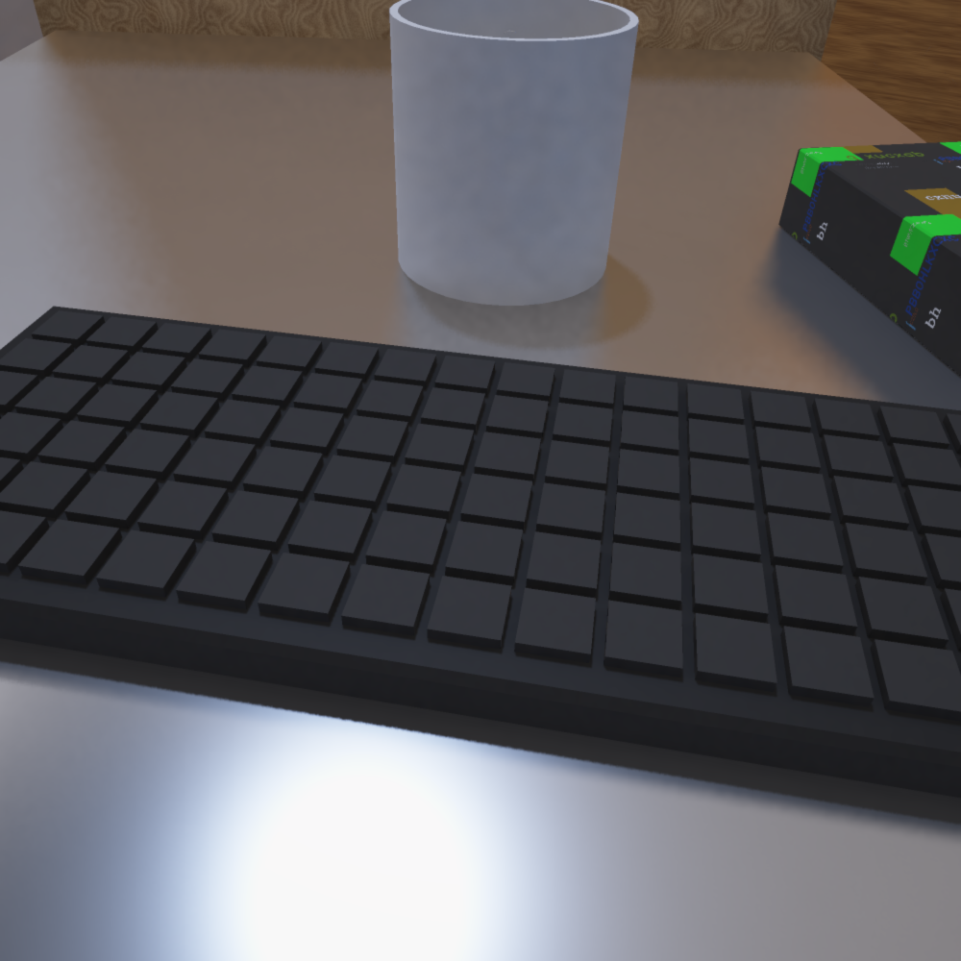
nearer to lens (the mug near 508,143 / the spot at pixel 426,805) = the spot at pixel 426,805
nearer to lens (the spot at pixel 41,376 / the spot at pixel 930,129) = the spot at pixel 41,376
nearer to lens (the spot at pixel 456,917 / the spot at pixel 489,475) = the spot at pixel 456,917
nearer to lens (the spot at pixel 508,481 / the spot at pixel 837,203) = the spot at pixel 508,481
direct distance the spot at pixel 41,376–the spot at pixel 456,917 = 7.8 inches
Euclidean distance the mug near 508,143 to the spot at pixel 426,805 = 8.7 inches
